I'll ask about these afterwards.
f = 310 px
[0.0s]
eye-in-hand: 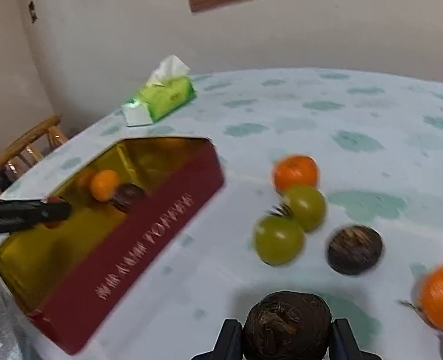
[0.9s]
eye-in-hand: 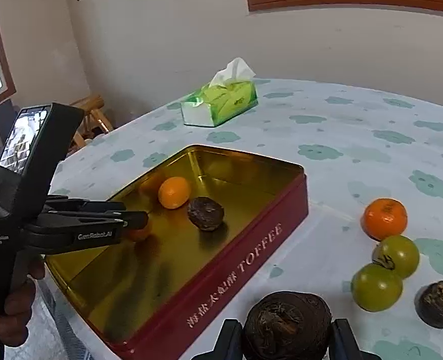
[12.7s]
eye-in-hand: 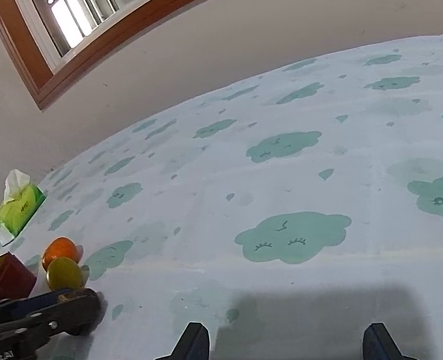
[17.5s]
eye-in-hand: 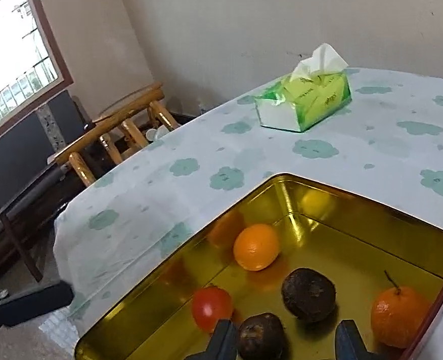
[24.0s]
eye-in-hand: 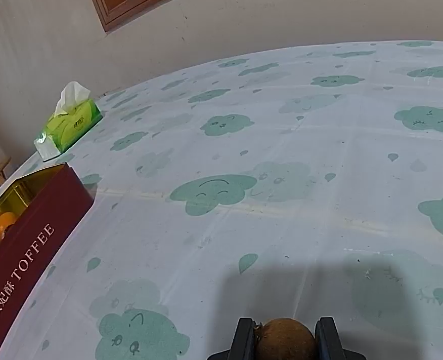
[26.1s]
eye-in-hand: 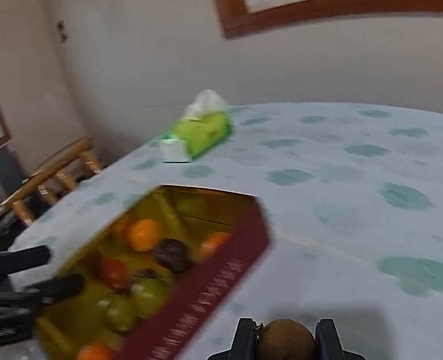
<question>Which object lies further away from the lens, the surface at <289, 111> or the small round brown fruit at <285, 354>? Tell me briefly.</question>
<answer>The surface at <289, 111> is more distant.</answer>
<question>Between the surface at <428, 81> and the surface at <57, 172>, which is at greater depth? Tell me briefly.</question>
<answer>I think the surface at <57, 172>.</answer>
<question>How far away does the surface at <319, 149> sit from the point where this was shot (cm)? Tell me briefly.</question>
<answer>Looks like 46.8 cm.</answer>
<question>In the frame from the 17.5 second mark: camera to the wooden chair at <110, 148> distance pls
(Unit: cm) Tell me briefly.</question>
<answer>Somewhere near 92.8 cm.</answer>
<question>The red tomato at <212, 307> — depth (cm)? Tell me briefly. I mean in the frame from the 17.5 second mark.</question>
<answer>It's 20.7 cm away.</answer>
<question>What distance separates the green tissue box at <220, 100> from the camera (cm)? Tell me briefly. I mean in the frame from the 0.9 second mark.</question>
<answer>Close to 58.1 cm.</answer>
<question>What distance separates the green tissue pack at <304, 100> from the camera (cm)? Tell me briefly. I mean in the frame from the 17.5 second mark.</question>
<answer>It's roughly 43.2 cm from the lens.</answer>
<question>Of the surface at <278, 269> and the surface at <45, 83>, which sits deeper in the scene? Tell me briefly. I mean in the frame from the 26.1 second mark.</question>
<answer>I think the surface at <45, 83>.</answer>
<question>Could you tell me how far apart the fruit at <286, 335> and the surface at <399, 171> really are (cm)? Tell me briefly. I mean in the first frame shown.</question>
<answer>Close to 23.9 cm.</answer>
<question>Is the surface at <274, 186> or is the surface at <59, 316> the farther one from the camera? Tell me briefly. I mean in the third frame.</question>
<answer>The surface at <274, 186>, I'd say.</answer>
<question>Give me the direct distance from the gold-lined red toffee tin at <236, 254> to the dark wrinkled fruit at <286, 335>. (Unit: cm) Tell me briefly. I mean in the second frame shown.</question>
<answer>Close to 13.3 cm.</answer>
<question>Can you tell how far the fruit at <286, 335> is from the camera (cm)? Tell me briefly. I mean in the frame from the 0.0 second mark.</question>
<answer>9.7 cm.</answer>
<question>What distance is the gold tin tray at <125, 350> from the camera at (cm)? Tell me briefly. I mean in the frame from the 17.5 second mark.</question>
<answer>22.0 cm, roughly.</answer>
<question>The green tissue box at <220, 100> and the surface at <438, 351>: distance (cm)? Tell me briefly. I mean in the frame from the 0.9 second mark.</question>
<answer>About 52.8 cm, straight-line.</answer>
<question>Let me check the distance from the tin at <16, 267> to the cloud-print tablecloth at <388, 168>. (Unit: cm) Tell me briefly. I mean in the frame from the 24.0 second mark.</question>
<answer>roughly 30.1 cm</answer>
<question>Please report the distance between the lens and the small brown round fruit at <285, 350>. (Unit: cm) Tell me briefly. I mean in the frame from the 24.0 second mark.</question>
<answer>I'd say 9.2 cm.</answer>
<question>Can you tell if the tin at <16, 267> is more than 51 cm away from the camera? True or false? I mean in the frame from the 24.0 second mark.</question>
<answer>false</answer>
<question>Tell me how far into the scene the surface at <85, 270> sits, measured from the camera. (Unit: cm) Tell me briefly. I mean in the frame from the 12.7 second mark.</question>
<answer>27.5 cm.</answer>
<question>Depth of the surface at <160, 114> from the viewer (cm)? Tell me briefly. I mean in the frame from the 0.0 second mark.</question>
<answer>That's 59.9 cm.</answer>
